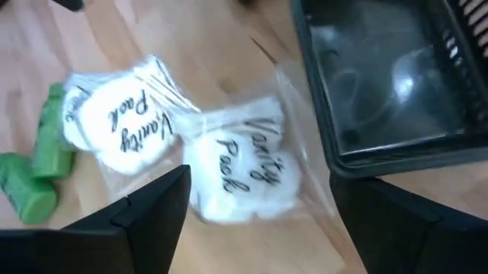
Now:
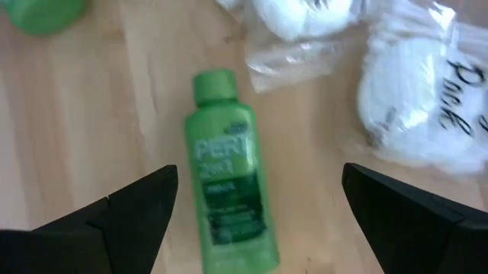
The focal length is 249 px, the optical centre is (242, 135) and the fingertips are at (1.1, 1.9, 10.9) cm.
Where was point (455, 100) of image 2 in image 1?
[228, 170]
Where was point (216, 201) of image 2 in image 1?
out of view
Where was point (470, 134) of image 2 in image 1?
[247, 190]
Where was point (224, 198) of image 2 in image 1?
out of view
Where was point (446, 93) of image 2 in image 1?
[224, 166]
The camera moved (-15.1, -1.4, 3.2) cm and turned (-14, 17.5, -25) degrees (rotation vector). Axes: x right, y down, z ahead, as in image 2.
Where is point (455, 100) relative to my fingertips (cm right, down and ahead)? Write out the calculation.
In image 1: (228, 170)
Lens distortion: small
With the camera's turn undone = (228, 170) rotated by (14, -17.5, 25) degrees = (149, 83)
Parallax in x = 149 - 455 = -306 px
Pixels from centre = 149 - 242 = -93 px
Depth = (focal length * move right - pixels from centre * move ahead) / parallax = (249 * (-15.1) - (-93) * 3.2) / (-306) = (-3759.9 - (-297.6)) / (-306) = -3462.3 / (-306) = 11.3 cm
Right of the camera = (x - centre x) * depth / focal length = (455 - 242) * 11.3 / 249 = 9.7 cm
Down from the camera = (y - centre y) * depth / focal length = (100 - 135) * 11.3 / 249 = -1.6 cm
Offset = (right, down, depth) - fingertips = (9.7, -1.6, 11.3) - (1.1, 1.9, 10.9) = (8.6, -3.5, 0.4) cm
Between the fingers? no
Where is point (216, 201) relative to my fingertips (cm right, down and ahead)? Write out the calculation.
In image 1: out of view, so can't triangulate
Estimated depth: about 10.8 cm
Right of the camera = (x - centre x) * depth / focal length = (216 - 242) * 10.8 / 249 = -1.1 cm
Down from the camera = (y - centre y) * depth / focal length = (201 - 135) * 10.8 / 249 = 2.9 cm
Offset = (right, down, depth) - fingertips = (-1.1, 2.9, 10.8) - (1.1, 1.9, 10.9) = (-2.2, 1.0, -0.1) cm
Between the fingers? maybe
